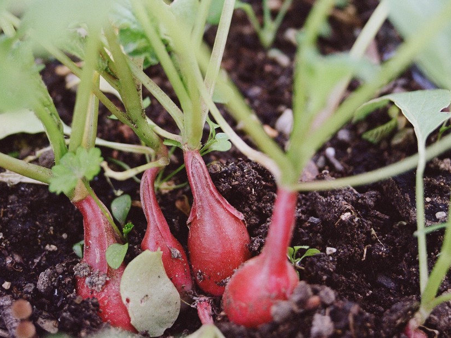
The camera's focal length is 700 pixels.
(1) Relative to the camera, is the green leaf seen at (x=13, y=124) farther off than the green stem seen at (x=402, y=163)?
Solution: yes
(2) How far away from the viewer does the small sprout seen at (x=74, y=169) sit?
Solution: 0.249 m.
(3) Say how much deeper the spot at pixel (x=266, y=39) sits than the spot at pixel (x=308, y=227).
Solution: Estimated 0.117 m.
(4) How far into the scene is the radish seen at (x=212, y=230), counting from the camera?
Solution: It's 0.270 m away.
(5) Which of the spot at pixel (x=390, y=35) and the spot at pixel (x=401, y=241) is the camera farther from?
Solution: The spot at pixel (x=390, y=35) is farther.
